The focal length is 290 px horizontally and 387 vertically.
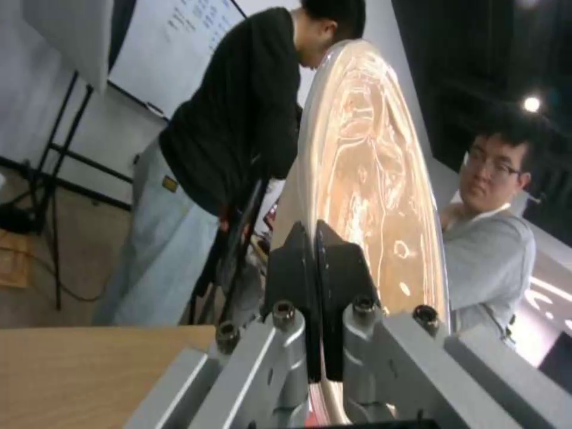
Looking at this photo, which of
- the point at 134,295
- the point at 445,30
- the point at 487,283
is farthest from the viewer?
the point at 445,30

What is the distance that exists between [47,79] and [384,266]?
7.914 ft

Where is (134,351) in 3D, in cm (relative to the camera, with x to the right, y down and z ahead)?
(-30.6, 20.5, 58.2)

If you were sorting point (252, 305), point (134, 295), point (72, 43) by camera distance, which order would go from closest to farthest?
1. point (134, 295)
2. point (72, 43)
3. point (252, 305)

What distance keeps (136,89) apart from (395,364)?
234.3cm

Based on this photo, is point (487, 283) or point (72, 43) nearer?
point (487, 283)

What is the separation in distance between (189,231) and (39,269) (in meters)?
1.13

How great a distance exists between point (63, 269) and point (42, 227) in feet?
0.74

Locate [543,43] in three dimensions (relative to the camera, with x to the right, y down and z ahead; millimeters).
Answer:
(2890, -1456, 3214)

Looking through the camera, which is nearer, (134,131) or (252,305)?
(252,305)

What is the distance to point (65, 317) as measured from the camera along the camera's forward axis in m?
1.44

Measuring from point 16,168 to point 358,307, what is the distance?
8.147 feet

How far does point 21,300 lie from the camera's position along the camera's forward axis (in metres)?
1.34

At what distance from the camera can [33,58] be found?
1.79m

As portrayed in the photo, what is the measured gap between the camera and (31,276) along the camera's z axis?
1.44 m

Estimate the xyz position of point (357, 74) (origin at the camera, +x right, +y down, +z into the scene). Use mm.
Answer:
(49, -72, 195)

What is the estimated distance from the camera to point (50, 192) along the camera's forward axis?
63.58 inches

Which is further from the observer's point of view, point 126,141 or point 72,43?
point 126,141

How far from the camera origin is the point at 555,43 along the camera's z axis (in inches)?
123.37

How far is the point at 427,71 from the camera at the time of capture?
415.7 cm

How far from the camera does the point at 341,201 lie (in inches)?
7.89

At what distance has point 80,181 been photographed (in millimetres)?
2178

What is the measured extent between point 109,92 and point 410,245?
2424 millimetres
